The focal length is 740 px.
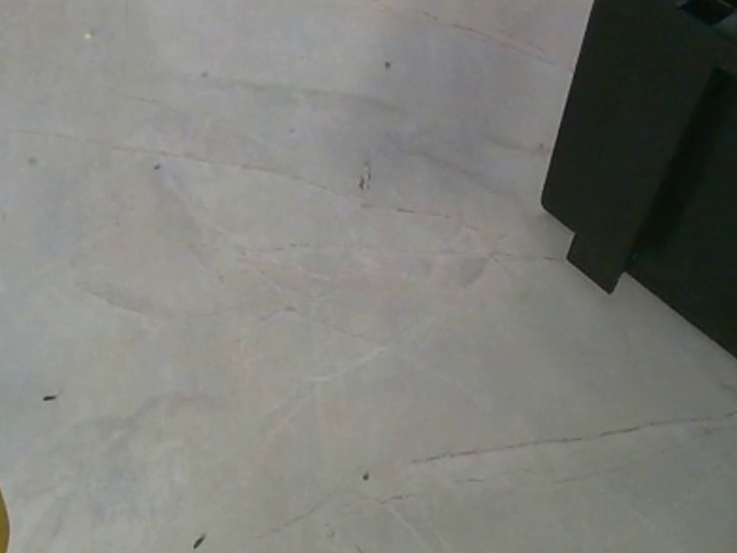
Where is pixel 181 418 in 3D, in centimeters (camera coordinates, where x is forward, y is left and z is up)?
(16.4, 4.1, -3.1)

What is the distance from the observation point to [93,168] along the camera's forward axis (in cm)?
20.8

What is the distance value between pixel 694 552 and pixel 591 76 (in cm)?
9.8

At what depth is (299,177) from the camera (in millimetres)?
206

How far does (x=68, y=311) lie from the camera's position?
7.08 inches

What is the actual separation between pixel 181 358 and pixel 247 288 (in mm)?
24

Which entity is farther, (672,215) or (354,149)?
(354,149)

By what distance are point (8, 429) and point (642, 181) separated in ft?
0.478

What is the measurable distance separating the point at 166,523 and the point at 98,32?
170 mm

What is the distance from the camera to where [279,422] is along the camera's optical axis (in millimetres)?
164

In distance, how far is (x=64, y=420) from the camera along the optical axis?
0.164m

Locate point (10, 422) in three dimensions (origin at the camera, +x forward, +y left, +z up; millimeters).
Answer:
(163, 78, -32)

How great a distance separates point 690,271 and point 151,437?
12.4 centimetres

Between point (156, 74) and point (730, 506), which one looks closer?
point (730, 506)

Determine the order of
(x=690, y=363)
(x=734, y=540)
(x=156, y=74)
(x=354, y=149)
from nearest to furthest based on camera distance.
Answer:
(x=734, y=540)
(x=690, y=363)
(x=354, y=149)
(x=156, y=74)

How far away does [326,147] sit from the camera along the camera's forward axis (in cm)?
21.3

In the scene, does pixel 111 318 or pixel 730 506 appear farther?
pixel 111 318

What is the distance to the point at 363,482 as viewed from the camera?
156 mm

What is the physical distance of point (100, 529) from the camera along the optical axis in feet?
0.493

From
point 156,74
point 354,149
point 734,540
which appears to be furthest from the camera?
point 156,74

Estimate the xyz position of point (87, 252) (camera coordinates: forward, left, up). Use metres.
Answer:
(0.190, 0.073, 0.006)

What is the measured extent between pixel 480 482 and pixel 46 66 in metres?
0.186

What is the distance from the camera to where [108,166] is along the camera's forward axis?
8.20 inches
